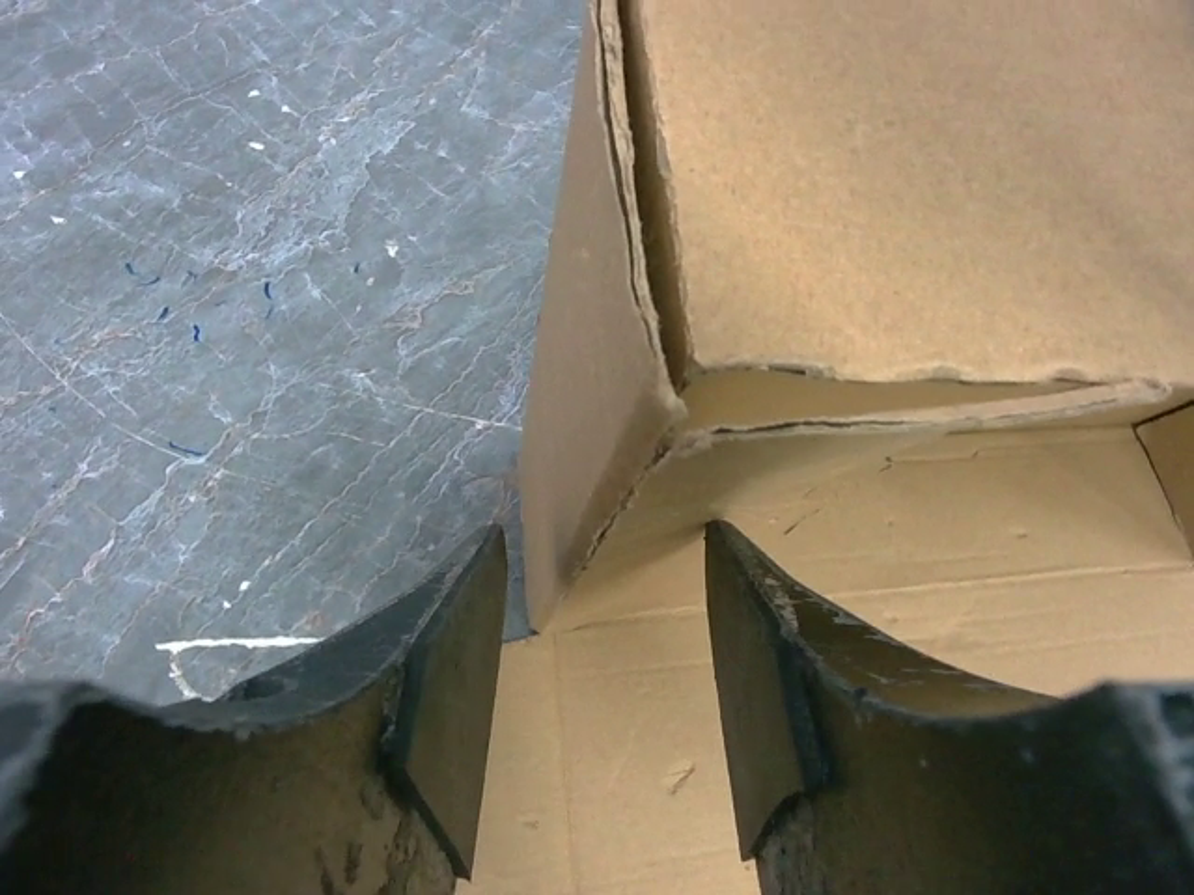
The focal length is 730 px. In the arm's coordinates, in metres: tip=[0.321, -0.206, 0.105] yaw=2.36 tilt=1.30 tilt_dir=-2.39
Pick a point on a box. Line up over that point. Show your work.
Box: pixel (868, 317)
Going straight down, the gripper lands at: (596, 540)
Error right in the image: about 0.018 m
Error up in the image: about -0.001 m
Image right, in the arm's axes = (cos(yaw), sin(yaw)) = (cos(2.36), sin(2.36)) = (-0.710, 0.704)
Image up, in the arm's axes = (-sin(yaw), cos(yaw)) = (-0.704, -0.710)
Move = error right * image right + error up * image up = 0.018 * (-0.710, 0.704) + (-0.001) * (-0.704, -0.710) = (-0.012, 0.013) m
Target = tip + move = (0.321, -0.206) + (-0.012, 0.013) = (0.309, -0.193) m
Distance to move = sqrt((-0.012)^2 + 0.013^2) = 0.018 m
Already lined up (within 0.02 m)? 0.018 < 0.02, so yes
